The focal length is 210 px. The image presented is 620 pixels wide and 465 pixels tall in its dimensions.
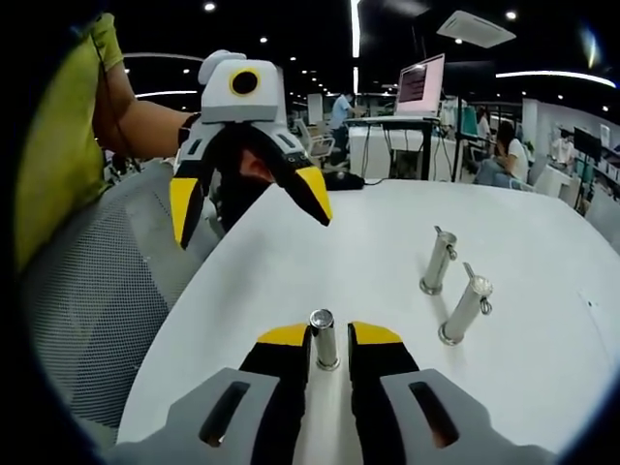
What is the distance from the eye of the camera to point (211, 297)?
200 mm

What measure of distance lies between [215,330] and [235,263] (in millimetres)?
105

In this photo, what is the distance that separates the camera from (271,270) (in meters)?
0.239

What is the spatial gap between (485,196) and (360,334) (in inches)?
21.32

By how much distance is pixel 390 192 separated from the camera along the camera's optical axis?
1.421ft

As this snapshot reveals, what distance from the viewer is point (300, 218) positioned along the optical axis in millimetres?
352

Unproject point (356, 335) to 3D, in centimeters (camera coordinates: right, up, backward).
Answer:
(1.7, -5.1, -9.3)

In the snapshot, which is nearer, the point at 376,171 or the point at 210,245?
the point at 210,245

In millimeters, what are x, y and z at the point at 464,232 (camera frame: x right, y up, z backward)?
(230, 2, -276)

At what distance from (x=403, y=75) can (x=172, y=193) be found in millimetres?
958

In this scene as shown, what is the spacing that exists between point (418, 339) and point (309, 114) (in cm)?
583.1

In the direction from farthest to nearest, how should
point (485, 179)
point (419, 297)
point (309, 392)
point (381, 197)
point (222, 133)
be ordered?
point (485, 179) → point (381, 197) → point (419, 297) → point (222, 133) → point (309, 392)

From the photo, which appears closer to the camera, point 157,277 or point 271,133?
point 271,133

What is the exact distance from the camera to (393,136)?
62.11 inches

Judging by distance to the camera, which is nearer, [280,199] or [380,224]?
[380,224]

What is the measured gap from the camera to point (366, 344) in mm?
84

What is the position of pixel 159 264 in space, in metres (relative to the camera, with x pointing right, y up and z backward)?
(-0.219, -0.041, -0.209)

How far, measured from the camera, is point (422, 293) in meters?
0.190

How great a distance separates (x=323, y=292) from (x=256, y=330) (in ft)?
0.257

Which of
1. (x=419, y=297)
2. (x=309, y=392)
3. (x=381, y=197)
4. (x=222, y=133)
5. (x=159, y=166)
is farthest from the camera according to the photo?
(x=381, y=197)

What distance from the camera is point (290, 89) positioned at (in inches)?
177.30

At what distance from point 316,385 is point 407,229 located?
0.831ft

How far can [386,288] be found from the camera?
0.202m
